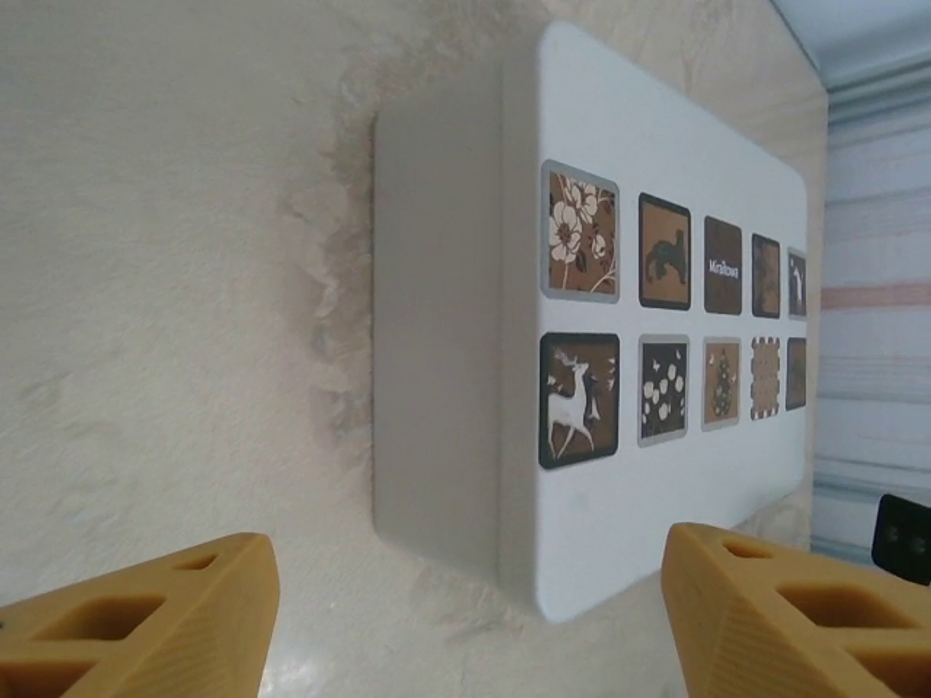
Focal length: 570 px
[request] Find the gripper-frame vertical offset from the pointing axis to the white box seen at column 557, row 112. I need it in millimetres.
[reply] The gripper should go 61 millimetres up.
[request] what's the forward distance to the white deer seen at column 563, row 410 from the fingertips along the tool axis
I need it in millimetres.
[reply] The white deer seen at column 563, row 410 is 71 millimetres ahead.
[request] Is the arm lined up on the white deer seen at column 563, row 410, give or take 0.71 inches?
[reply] no
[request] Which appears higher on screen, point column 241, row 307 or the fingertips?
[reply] In the picture, point column 241, row 307 appears higher than the fingertips.
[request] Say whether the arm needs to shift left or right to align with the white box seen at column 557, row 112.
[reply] The white box seen at column 557, row 112? right.
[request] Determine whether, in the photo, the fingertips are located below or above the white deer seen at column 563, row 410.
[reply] The fingertips appear below the white deer seen at column 563, row 410 in the photo.
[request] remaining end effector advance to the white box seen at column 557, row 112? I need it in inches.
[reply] Still 4.1 inches.
